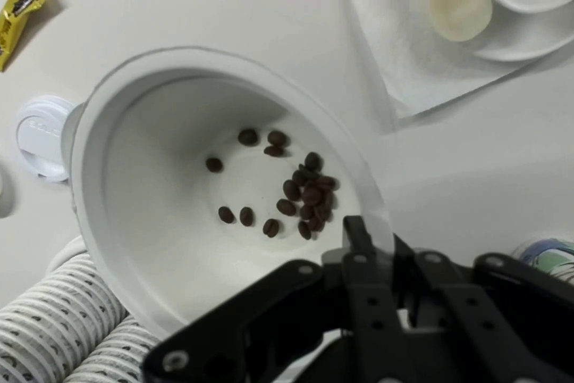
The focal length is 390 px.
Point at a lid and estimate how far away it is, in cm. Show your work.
Position in the image: (43, 112)
Opposite edges: (38, 175), (45, 95)
Apparent size = √((45 − 38)² + (175 − 95)²) = 80 px
Real size ≈ 8.2 cm
Depth = focal length × real size ÷ apparent size = 390 × 8.2 ÷ 80 = 40.0 cm
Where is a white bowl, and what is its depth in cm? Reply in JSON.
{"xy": [171, 105], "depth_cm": 17.3}
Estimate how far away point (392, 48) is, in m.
0.301
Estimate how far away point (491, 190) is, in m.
0.330
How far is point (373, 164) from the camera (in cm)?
34.5
